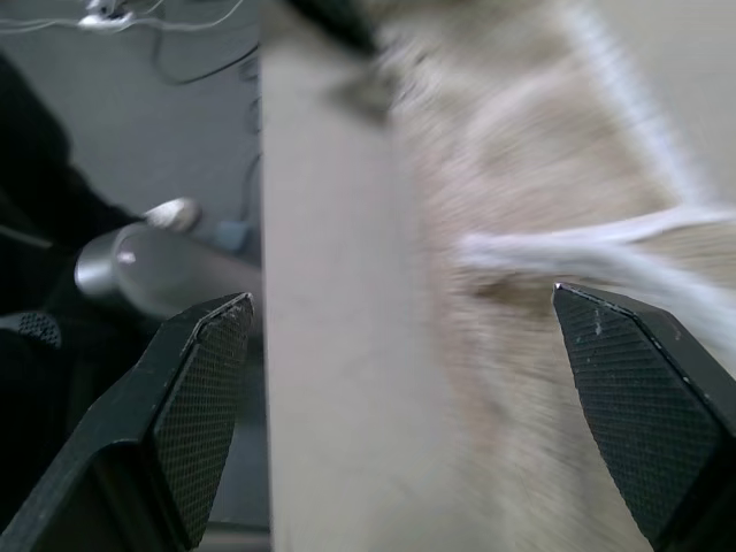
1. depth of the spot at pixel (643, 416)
0.070 m
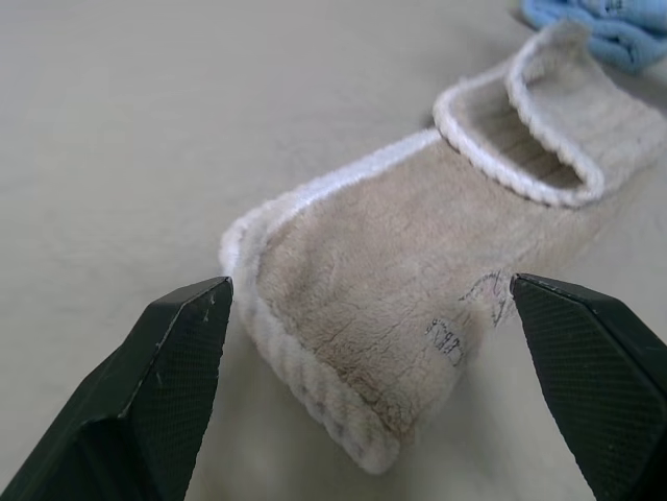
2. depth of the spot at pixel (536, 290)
0.091 m
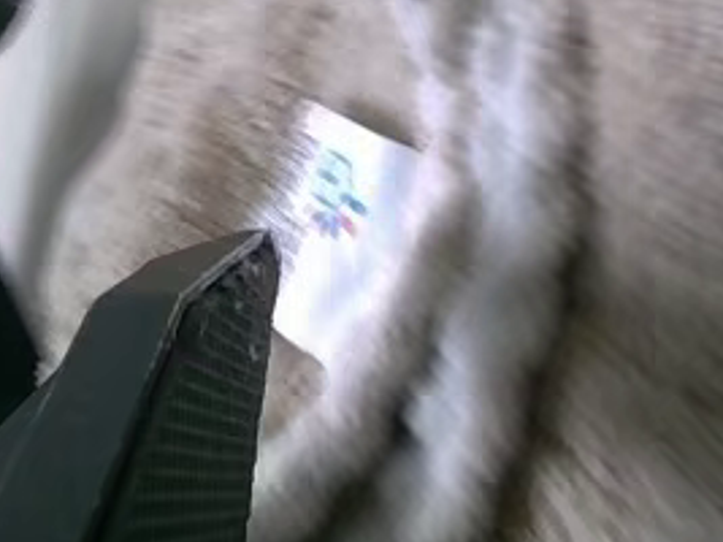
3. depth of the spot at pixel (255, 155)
0.153 m
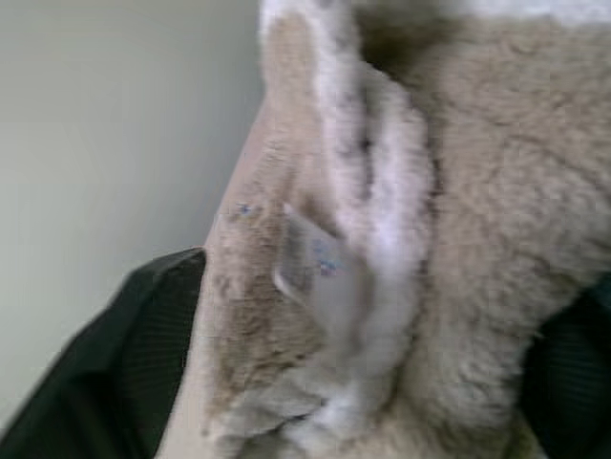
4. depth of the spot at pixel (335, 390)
0.081 m
